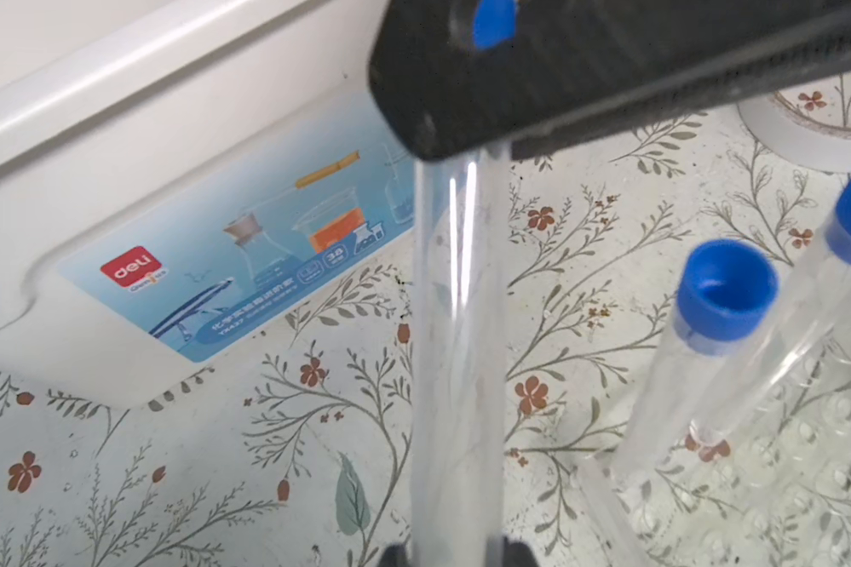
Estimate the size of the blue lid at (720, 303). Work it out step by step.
Real span ~ 1.8 cm
Endpoints: (707, 337), (745, 243)
Span in pixels = sqrt((745 - 707)**2 + (337 - 243)**2) = 101 px
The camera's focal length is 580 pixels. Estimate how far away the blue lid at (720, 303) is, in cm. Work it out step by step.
Distance = focal length * real span / span in pixels = 580 * 1.8 / 101 = 10.3 cm
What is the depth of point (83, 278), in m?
0.194
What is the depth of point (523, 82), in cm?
6.7
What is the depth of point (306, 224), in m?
0.242
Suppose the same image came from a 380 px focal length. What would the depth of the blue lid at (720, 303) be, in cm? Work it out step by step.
Distance = focal length * real span / span in pixels = 380 * 1.8 / 101 = 6.8 cm
